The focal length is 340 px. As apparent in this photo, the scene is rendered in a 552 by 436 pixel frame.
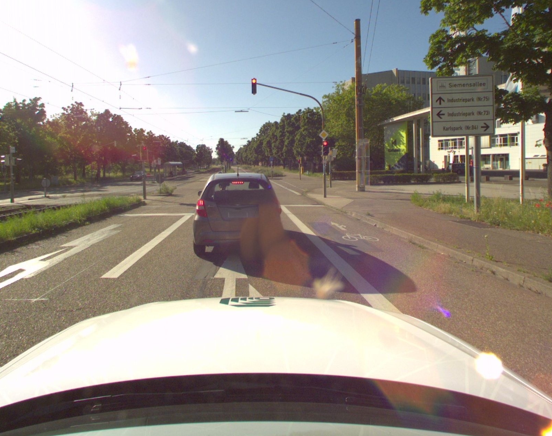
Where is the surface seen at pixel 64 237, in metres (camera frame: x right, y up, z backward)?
(-5.19, -0.48, -7.85)

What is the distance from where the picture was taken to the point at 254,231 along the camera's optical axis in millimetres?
5874

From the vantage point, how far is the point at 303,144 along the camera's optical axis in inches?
2033

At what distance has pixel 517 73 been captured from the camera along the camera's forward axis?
1141cm

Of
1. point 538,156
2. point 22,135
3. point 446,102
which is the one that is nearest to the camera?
point 446,102

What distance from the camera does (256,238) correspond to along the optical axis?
594 centimetres

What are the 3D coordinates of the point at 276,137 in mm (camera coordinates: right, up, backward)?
(-206, 18490, -76273)

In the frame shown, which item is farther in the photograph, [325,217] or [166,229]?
[325,217]

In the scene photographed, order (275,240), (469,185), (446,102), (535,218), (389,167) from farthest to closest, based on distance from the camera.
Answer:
(389,167), (469,185), (446,102), (535,218), (275,240)

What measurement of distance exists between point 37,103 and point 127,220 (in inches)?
1680

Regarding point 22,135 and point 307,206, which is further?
point 22,135

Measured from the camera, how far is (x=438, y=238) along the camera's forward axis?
7.27 meters

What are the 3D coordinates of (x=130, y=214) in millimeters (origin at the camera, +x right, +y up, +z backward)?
(-5499, 134, -12215)

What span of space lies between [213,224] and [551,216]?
23.3ft

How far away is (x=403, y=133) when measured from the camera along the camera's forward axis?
4937 centimetres

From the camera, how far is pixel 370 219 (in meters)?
10.4

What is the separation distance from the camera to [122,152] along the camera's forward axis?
213 ft

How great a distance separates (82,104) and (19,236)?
54.1 metres

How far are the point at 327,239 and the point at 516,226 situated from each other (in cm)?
479

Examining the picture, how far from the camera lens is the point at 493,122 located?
1043 centimetres

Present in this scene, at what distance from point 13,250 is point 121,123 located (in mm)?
67308

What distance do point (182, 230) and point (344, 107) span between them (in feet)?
182
